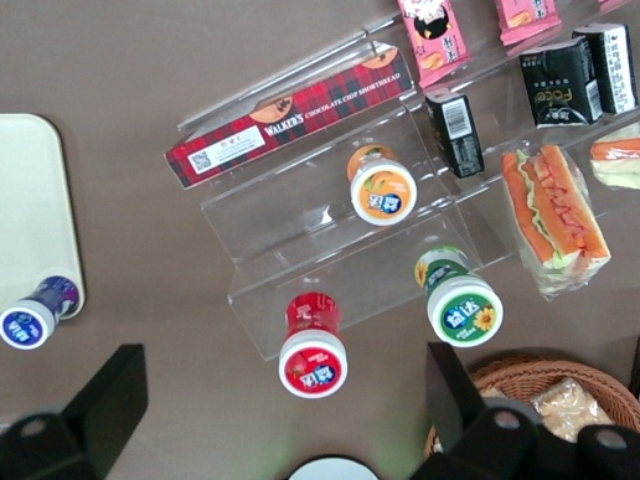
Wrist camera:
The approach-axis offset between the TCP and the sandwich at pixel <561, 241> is 7.0 inches.
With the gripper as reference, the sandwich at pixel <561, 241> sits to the right.
